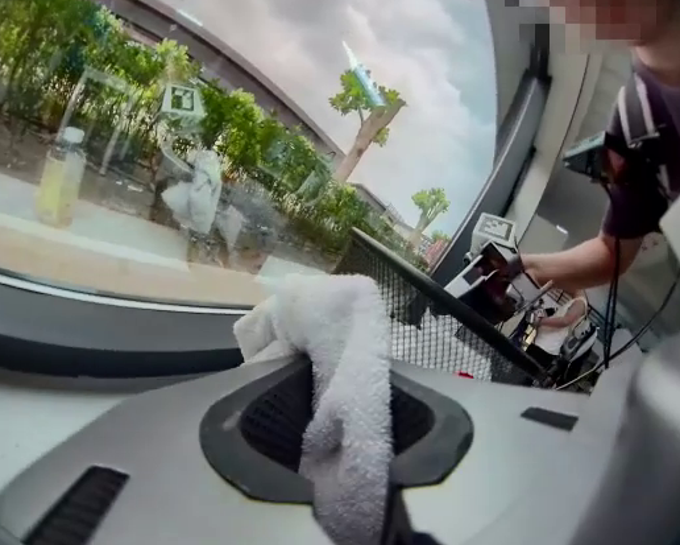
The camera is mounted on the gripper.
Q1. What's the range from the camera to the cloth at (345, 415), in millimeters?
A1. 76 millimeters.

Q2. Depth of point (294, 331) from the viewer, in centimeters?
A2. 10.2 centimeters.

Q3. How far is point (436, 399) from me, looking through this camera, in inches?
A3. 2.6 inches.

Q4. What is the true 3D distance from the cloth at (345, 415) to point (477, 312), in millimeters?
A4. 315 millimeters.

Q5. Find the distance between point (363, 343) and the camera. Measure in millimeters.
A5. 89 millimeters.

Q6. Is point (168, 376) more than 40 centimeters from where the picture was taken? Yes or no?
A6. No.

